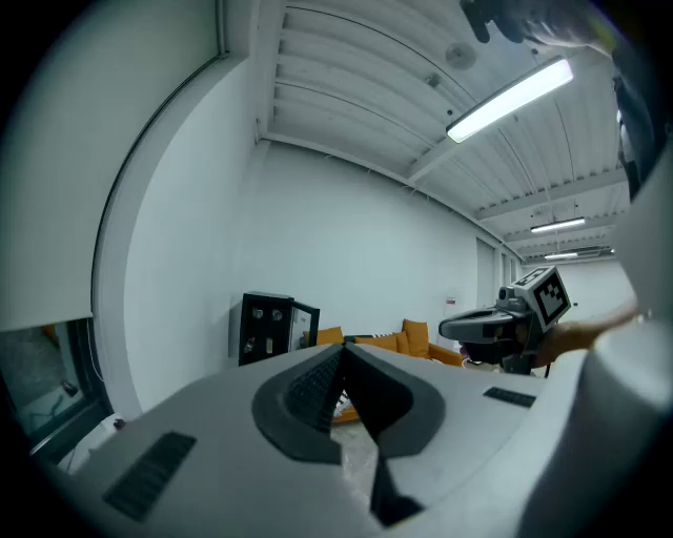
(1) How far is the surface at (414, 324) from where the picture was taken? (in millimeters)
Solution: About 1920 millimeters from the camera.
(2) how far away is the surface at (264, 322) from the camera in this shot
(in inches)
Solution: 45.7 inches or so.
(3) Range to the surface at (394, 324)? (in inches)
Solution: The surface at (394, 324) sits about 75.0 inches away.
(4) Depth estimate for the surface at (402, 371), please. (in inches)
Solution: It's roughly 2.4 inches from the lens.
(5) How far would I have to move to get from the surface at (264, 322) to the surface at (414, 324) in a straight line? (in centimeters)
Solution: ~178.5 centimeters
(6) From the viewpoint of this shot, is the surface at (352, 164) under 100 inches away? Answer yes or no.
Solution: yes
